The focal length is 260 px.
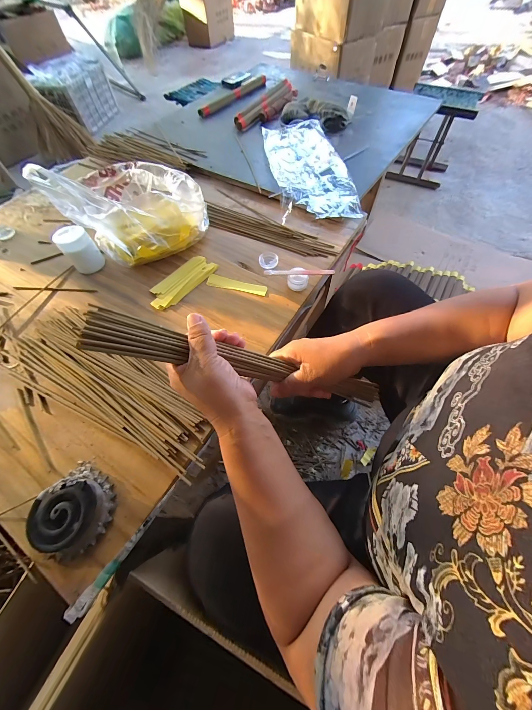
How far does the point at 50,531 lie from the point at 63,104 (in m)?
2.232

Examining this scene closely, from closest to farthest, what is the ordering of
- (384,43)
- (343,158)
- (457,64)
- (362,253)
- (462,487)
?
(462,487), (343,158), (362,253), (384,43), (457,64)

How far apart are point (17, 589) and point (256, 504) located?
325 millimetres

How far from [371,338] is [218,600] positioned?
0.311m

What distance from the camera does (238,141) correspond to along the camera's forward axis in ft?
2.282

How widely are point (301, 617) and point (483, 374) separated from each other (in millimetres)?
240

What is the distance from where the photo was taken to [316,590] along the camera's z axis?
0.680ft

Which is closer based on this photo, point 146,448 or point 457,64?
point 146,448

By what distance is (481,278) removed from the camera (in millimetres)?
986

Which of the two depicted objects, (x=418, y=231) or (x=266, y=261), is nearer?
(x=266, y=261)

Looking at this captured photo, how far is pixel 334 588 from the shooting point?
0.679 ft

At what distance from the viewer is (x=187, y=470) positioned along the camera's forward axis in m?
0.325

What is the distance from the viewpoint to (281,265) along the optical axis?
502 mm

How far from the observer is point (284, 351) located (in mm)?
293

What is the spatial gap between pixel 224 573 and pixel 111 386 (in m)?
0.276

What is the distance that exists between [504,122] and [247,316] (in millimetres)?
2222

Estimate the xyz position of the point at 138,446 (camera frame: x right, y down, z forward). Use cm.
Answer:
(-16.7, 11.9, 33.7)

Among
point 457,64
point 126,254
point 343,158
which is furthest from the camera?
point 457,64

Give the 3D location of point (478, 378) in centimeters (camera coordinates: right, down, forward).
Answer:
(17.1, 1.9, 20.8)

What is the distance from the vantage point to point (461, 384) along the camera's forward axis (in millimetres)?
219

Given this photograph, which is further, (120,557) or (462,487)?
(120,557)

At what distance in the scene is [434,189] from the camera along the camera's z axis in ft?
4.160

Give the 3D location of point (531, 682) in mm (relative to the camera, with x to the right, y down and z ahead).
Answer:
(97, 120, 95)
